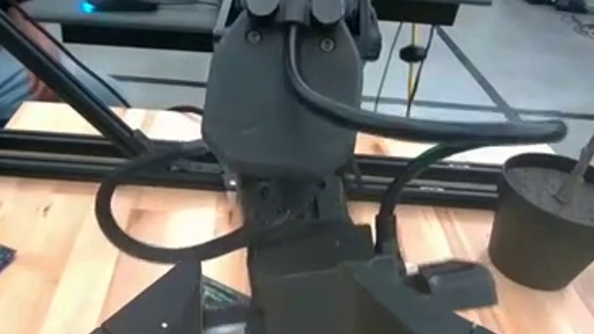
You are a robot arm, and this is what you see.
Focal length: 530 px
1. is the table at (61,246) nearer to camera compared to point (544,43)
yes
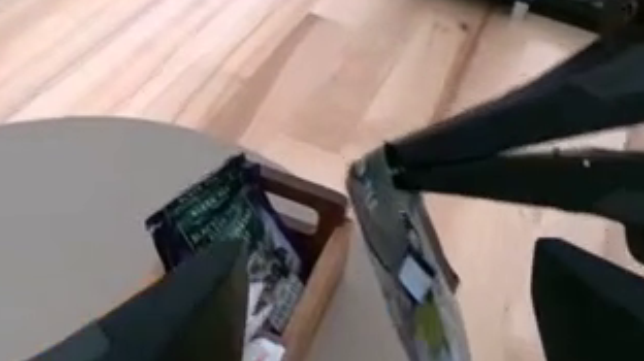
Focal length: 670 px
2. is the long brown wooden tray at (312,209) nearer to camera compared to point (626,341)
no
